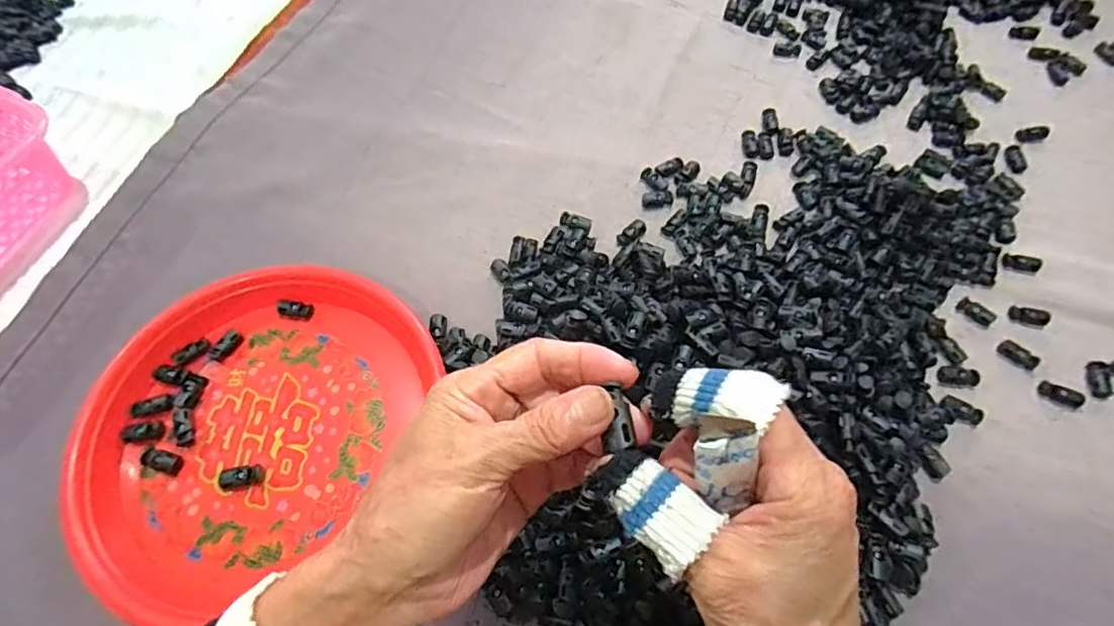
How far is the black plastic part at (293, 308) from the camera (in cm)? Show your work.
Opposite edges: (276, 307), (313, 313)
Physical span ≈ 3.1 cm
Span in the image = sqrt((313 - 276)^2 + (313 - 307)^2) = 37 px
Focal length ≈ 570 px
Depth = focal length * physical span / span in the image = 570 * 3.1 / 37 = 47.8 cm
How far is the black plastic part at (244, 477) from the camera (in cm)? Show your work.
Opposite edges: (217, 483), (265, 473)
Physical span ≈ 3.4 cm
Span in the image = sqrt((265 - 217)^2 + (483 - 473)^2) = 49 px
Depth = focal length * physical span / span in the image = 570 * 3.4 / 49 = 39.6 cm
